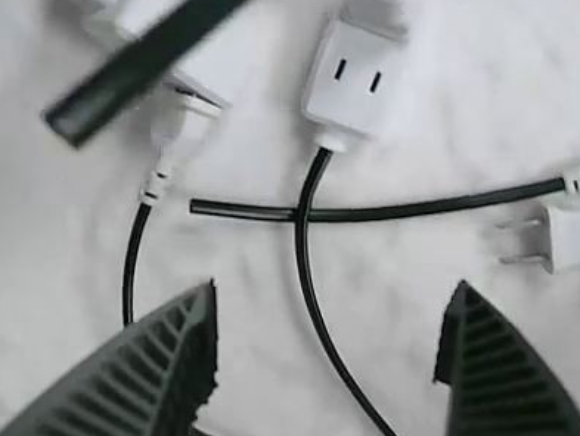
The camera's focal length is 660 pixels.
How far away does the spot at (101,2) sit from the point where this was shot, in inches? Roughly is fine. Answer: ~7 in
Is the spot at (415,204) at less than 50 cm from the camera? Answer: yes
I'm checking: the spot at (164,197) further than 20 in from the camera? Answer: no
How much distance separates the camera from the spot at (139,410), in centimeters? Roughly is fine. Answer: ~9 cm
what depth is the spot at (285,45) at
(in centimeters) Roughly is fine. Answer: ~23 cm
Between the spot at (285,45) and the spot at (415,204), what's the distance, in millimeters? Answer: ~72 mm
